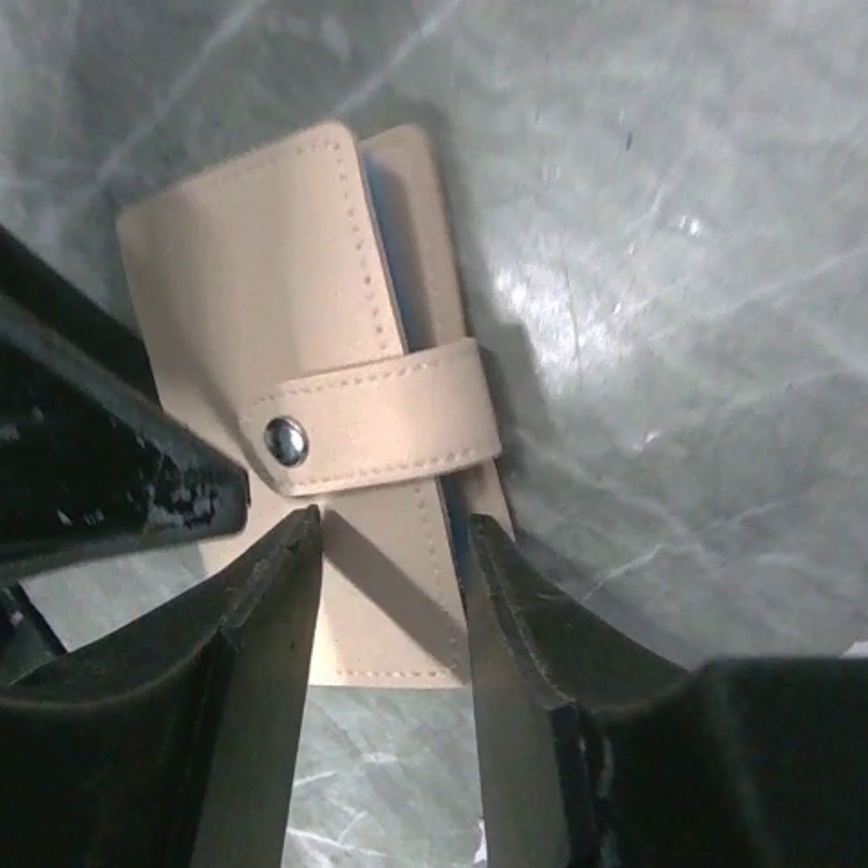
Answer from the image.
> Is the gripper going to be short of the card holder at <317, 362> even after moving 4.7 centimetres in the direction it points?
no
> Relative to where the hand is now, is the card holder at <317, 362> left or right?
left
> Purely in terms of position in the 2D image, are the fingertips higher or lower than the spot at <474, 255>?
lower
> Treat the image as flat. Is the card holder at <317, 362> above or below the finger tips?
above
